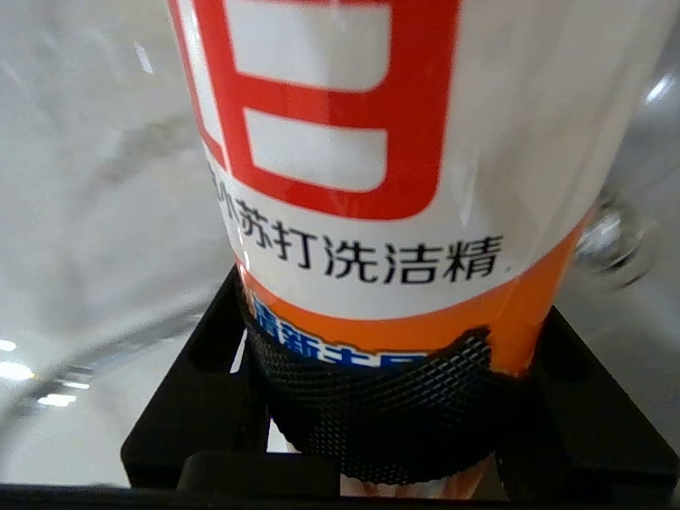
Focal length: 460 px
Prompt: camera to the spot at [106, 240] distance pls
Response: Seen from the camera, the spot at [106, 240] lies at a depth of 17.8 in.

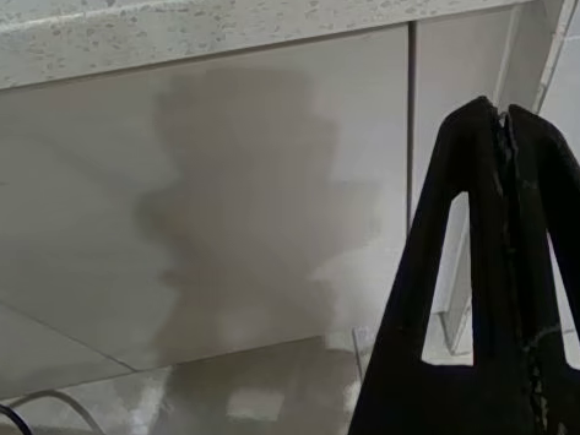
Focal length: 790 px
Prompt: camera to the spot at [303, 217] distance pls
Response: Seen from the camera, the spot at [303, 217] lies at a depth of 21.7 in.

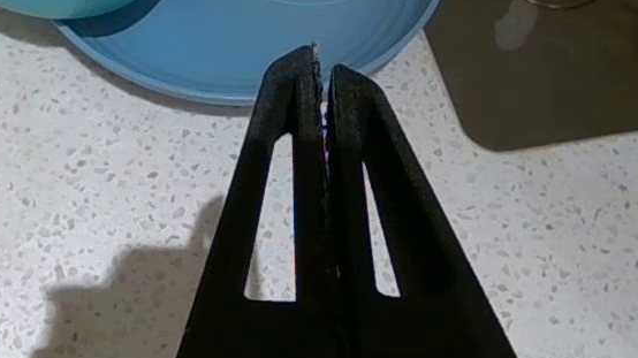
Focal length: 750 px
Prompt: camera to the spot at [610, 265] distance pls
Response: Seen from the camera, the spot at [610, 265] lies at a depth of 12.8 in.

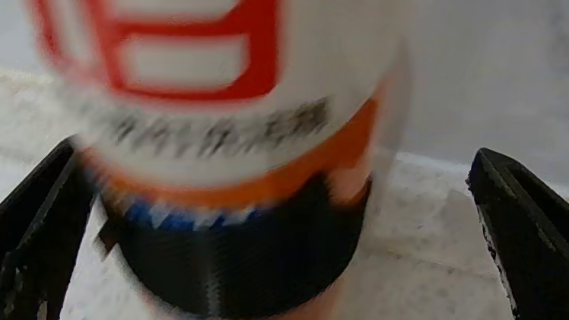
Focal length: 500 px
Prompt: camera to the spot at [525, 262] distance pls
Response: Seen from the camera, the spot at [525, 262] lies at a depth of 3.8 in.

